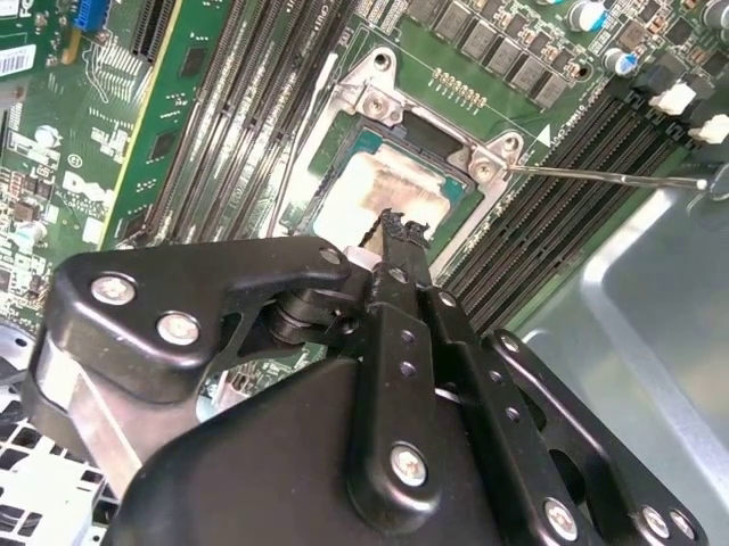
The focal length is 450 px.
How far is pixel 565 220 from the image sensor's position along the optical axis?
0.18 m

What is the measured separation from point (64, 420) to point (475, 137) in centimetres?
14.8

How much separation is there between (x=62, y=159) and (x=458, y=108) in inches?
5.84

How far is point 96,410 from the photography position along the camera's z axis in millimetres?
64

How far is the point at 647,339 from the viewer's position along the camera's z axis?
159 mm

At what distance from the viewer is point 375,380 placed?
75mm

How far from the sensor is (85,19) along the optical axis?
0.13 meters

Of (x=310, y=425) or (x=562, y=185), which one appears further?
(x=562, y=185)

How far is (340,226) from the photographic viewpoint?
0.18 m

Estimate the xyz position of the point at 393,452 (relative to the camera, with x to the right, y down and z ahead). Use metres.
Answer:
(0.004, 0.025, 0.063)

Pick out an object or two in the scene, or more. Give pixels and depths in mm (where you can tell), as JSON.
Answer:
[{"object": "thin wire locking lever", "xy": [603, 175]}, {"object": "cpu", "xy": [382, 192], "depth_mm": 170}]

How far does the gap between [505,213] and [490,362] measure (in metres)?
0.10

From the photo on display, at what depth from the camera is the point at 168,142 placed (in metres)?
0.15

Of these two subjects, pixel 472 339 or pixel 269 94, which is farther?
pixel 269 94

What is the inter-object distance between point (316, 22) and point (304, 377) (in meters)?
0.12

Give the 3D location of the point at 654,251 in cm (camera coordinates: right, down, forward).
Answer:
(11.3, -0.7, 17.4)

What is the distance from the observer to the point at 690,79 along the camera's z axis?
0.499 ft

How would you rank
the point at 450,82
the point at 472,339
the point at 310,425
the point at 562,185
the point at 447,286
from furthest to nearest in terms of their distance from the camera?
the point at 447,286, the point at 562,185, the point at 450,82, the point at 472,339, the point at 310,425
